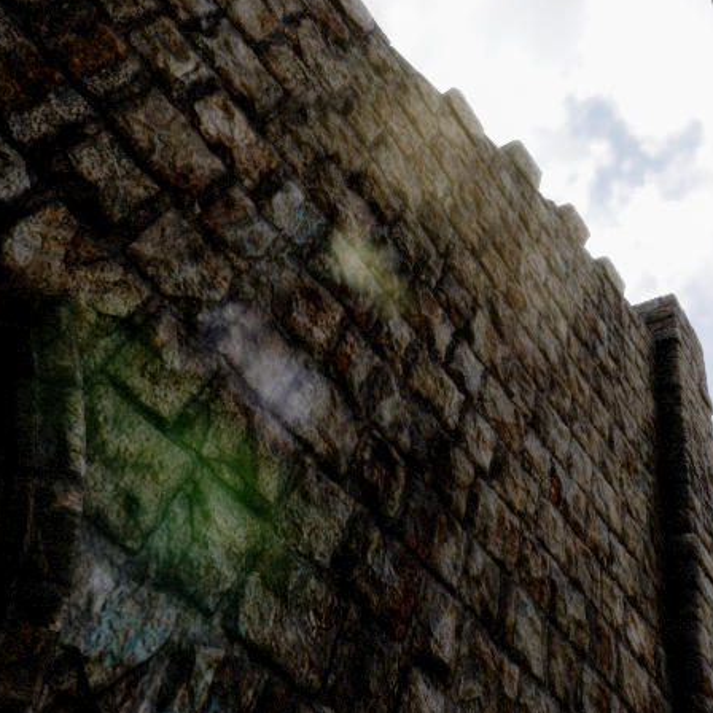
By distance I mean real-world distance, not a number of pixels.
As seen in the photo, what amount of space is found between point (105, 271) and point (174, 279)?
34 cm

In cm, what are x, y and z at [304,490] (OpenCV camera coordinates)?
(-28, 70, 276)

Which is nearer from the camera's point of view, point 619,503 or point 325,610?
point 325,610

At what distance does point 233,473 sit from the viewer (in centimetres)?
246

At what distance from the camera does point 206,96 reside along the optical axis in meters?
2.87

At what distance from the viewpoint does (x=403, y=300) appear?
3891 millimetres

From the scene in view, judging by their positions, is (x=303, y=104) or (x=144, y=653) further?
(x=303, y=104)

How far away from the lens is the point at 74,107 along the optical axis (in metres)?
2.24

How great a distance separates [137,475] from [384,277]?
2.27 metres

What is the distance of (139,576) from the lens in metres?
2.04

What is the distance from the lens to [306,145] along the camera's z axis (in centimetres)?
347

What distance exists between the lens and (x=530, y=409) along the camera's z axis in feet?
16.2

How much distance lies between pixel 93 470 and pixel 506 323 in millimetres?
4034

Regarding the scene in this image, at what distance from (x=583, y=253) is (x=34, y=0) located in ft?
23.0

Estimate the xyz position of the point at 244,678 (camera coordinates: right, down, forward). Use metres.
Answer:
(-0.48, 1.35, 2.25)

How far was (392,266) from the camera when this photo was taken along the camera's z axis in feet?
12.8

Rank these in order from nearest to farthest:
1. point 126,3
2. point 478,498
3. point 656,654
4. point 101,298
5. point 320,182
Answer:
point 101,298, point 126,3, point 320,182, point 478,498, point 656,654

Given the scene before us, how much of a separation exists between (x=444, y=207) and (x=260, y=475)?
10.6 ft

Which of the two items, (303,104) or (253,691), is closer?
(253,691)

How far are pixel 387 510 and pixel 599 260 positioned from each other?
644 centimetres

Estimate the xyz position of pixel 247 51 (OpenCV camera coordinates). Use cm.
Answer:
(-74, -207, 324)

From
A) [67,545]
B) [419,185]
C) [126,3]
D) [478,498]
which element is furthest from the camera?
[419,185]

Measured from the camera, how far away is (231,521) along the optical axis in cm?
240
